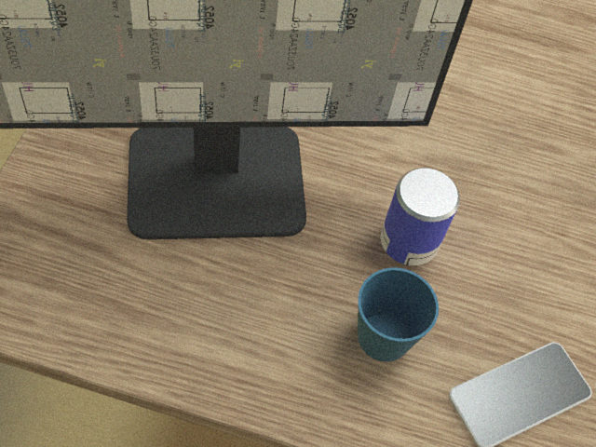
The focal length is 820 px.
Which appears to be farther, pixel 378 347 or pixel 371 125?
pixel 371 125

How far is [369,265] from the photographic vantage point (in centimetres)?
100.6

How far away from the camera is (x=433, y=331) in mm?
967

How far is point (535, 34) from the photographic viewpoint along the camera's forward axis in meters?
1.247

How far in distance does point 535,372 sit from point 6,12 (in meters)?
0.680

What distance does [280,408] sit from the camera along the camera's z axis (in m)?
0.900

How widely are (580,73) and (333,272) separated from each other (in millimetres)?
514

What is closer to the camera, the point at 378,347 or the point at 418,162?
the point at 378,347

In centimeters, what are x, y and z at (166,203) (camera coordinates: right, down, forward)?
(-16.2, -2.5, 101.5)

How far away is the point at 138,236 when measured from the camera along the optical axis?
3.253 ft

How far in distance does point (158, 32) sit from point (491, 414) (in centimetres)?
54.1

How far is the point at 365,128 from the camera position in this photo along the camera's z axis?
111.9 centimetres

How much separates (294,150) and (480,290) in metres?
0.296

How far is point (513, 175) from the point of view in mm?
1100

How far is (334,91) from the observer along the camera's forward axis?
2.999 ft

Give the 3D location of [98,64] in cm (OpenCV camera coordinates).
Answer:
(-20.6, -16.3, 84.8)

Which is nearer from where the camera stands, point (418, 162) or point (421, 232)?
point (421, 232)

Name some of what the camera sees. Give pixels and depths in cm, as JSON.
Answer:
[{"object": "can", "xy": [419, 216], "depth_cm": 92.0}, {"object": "monitor", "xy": [222, 92], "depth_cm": 90.0}]
